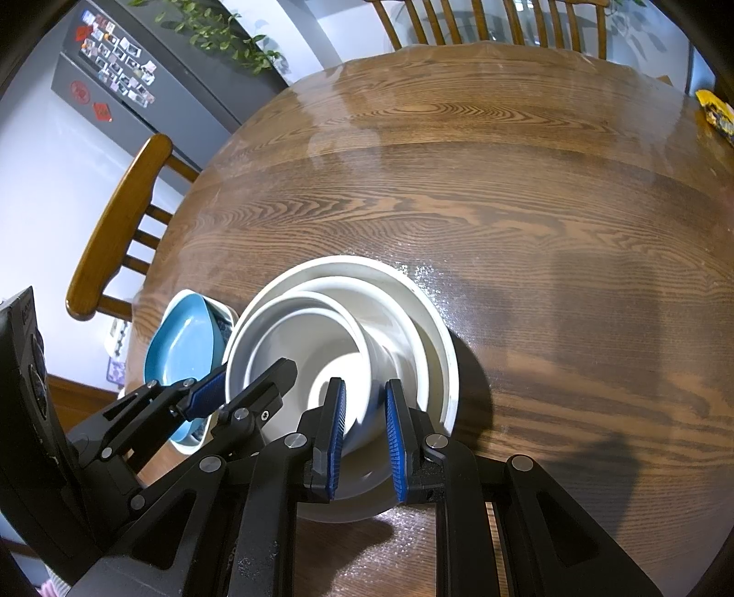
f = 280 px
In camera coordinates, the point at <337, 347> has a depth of 16 cm.
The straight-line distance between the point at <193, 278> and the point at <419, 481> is 35 cm.
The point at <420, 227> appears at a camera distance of 20 cm.
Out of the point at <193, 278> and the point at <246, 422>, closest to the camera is the point at <246, 422>.
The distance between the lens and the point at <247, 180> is 34 cm.
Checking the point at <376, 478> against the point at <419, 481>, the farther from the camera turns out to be the point at <376, 478>.
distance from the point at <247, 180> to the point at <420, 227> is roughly 27 cm
